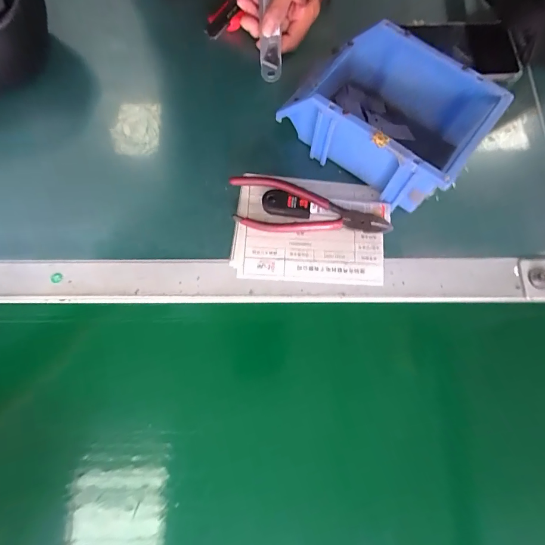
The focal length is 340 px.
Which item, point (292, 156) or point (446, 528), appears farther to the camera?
point (446, 528)

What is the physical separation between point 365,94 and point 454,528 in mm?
674

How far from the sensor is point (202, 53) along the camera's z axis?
1.379 feet

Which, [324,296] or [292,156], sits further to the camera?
[292,156]

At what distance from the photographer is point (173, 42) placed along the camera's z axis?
0.430 metres

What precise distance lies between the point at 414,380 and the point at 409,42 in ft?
1.871

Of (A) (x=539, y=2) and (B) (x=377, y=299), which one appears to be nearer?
(B) (x=377, y=299)

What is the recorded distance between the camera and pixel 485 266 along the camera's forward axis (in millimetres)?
356

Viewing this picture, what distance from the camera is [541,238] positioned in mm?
369

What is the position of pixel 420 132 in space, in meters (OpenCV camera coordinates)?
(0.166, -0.158, 0.385)

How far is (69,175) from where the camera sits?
0.488 metres

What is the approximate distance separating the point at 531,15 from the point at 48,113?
60.9cm

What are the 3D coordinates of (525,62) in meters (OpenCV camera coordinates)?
(0.296, -0.246, 0.400)

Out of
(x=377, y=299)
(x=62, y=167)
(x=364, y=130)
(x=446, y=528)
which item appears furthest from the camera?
(x=446, y=528)

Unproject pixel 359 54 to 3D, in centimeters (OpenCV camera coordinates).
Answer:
(9.2, -23.0, 36.1)

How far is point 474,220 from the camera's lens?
43.3 cm

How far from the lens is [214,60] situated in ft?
1.370

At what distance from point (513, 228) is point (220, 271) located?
341 mm

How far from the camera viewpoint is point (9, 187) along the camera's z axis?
444 mm

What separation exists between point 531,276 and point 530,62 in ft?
0.872

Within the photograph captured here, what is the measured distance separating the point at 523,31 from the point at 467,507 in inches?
27.00

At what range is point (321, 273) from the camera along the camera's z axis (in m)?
0.336

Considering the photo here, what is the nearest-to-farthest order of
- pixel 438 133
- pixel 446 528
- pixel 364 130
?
pixel 364 130, pixel 438 133, pixel 446 528
